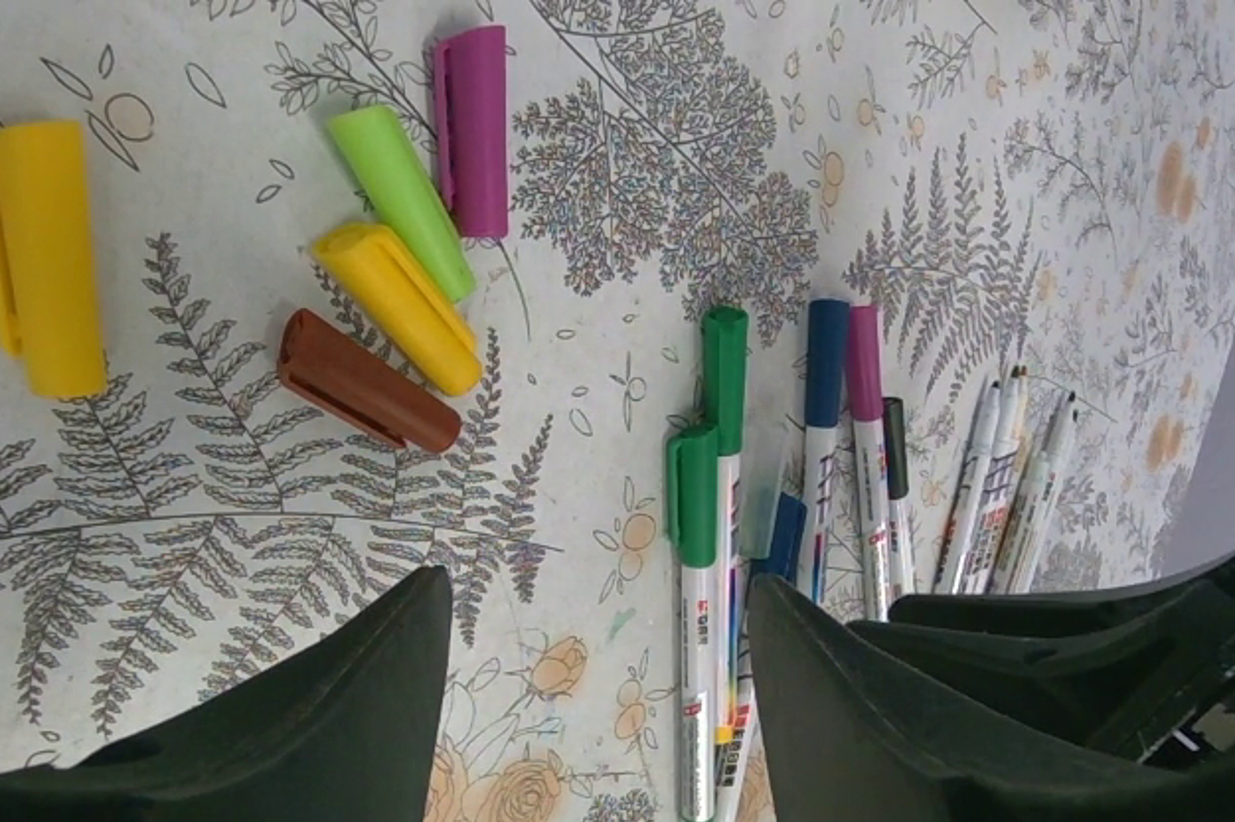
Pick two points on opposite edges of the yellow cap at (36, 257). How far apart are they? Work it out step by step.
True span ~ 4.0 cm
Opposite edges: (23, 126), (50, 395)
Apparent span = sqrt((50 - 23)**2 + (395 - 126)**2) = 270 px
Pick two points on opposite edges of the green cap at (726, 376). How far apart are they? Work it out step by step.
True span ~ 4.2 cm
Opposite edges: (726, 307), (726, 455)
Apparent span = 455 - 307 = 148 px
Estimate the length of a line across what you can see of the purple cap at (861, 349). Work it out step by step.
True span ~ 4.0 cm
Opposite edges: (860, 307), (865, 420)
Apparent span = sqrt((865 - 860)**2 + (420 - 307)**2) = 113 px
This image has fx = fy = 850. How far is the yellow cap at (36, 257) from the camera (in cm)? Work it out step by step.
Depth = focal length * true span / apparent span = 850 * 4.0 / 270 = 12.6 cm
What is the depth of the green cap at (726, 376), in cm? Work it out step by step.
Depth = focal length * true span / apparent span = 850 * 4.2 / 148 = 24.1 cm
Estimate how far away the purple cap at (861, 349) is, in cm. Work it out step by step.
Depth = focal length * true span / apparent span = 850 * 4.0 / 113 = 30.1 cm
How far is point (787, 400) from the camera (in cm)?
27.9
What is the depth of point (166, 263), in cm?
14.8
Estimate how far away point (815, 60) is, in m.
0.252
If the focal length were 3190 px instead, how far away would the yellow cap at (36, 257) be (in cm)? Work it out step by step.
Depth = focal length * true span / apparent span = 3190 * 4.0 / 270 = 47.3 cm
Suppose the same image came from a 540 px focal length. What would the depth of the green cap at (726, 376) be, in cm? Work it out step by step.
Depth = focal length * true span / apparent span = 540 * 4.2 / 148 = 15.3 cm
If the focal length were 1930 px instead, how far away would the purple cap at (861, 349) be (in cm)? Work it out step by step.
Depth = focal length * true span / apparent span = 1930 * 4.0 / 113 = 68.3 cm
